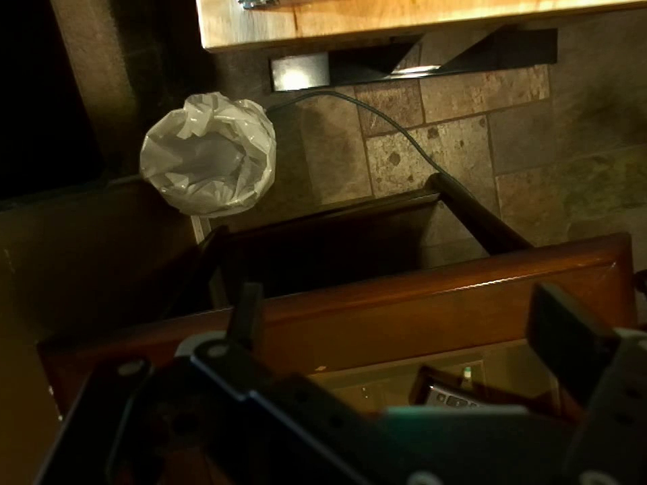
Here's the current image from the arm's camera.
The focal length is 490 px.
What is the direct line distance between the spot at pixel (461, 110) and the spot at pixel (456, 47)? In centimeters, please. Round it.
14cm
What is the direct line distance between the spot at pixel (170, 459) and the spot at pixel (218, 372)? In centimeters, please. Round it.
65cm
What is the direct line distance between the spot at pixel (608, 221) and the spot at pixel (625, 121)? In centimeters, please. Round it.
24cm
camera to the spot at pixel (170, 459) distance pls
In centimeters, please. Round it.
67cm
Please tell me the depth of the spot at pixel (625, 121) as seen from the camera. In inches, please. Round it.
47in
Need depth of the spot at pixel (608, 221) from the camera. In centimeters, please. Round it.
125cm
